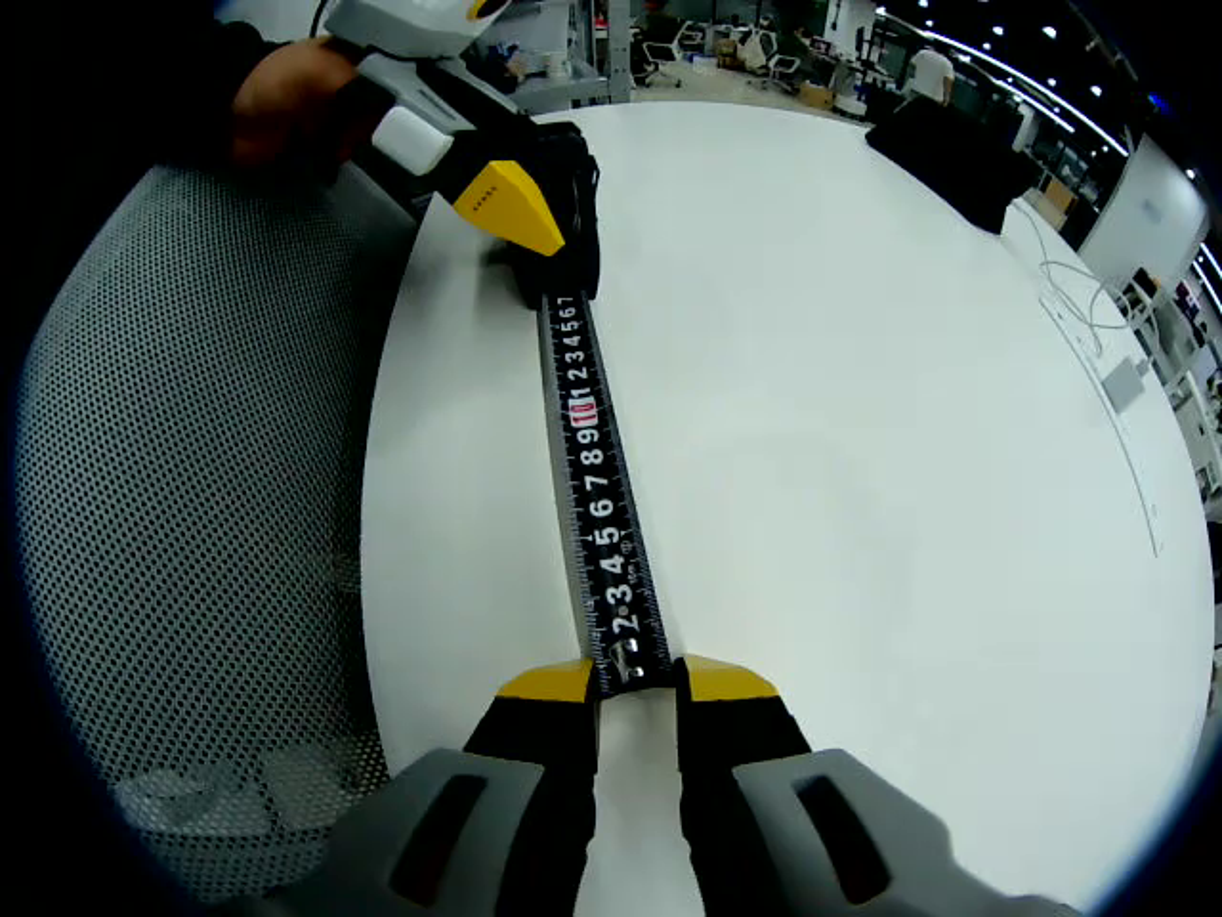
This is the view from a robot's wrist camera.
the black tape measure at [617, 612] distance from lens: 12.3 cm
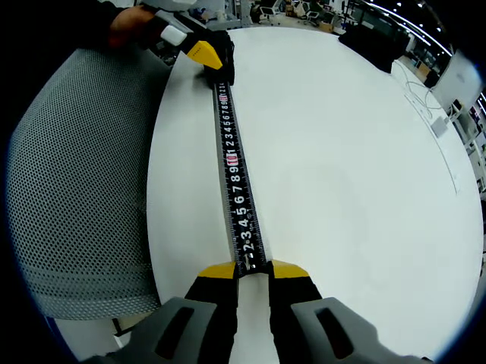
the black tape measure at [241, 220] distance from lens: 13.1 cm
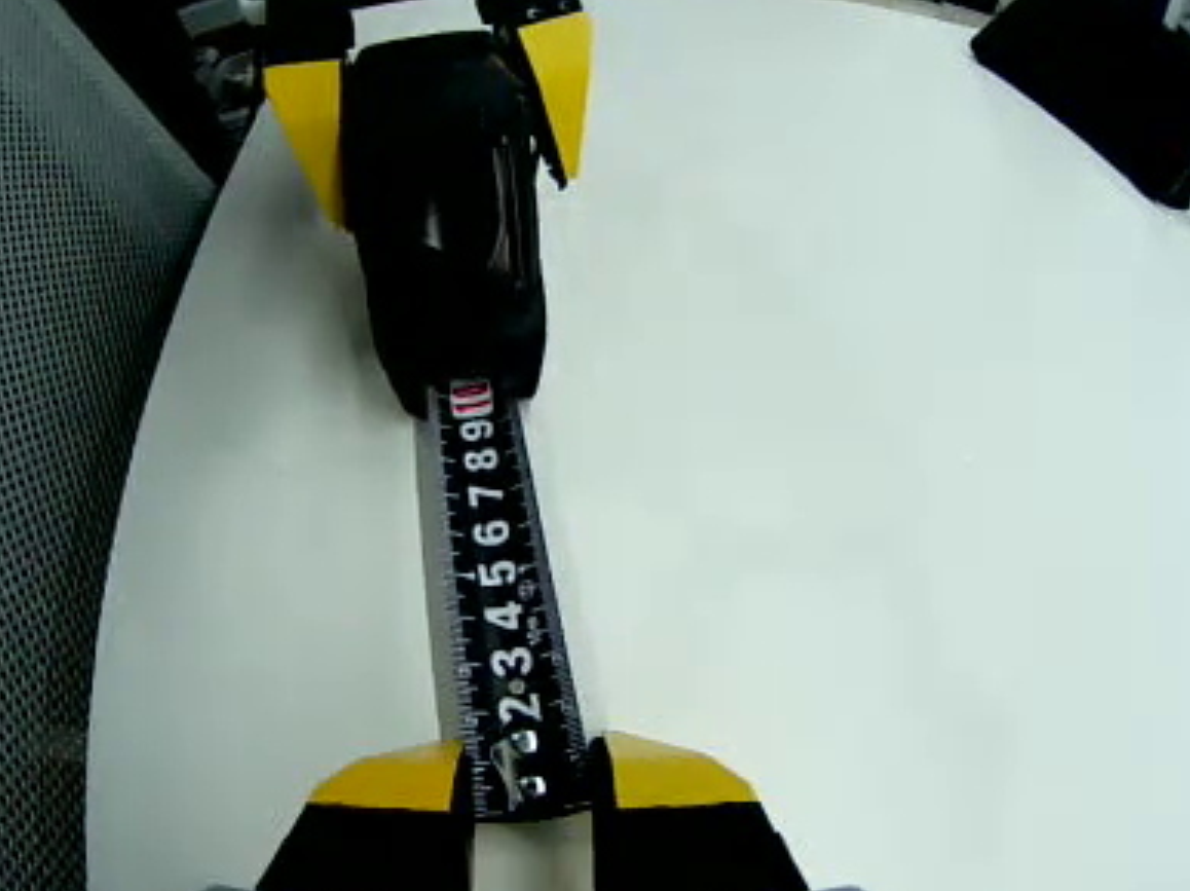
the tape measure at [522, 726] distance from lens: 11.9 cm
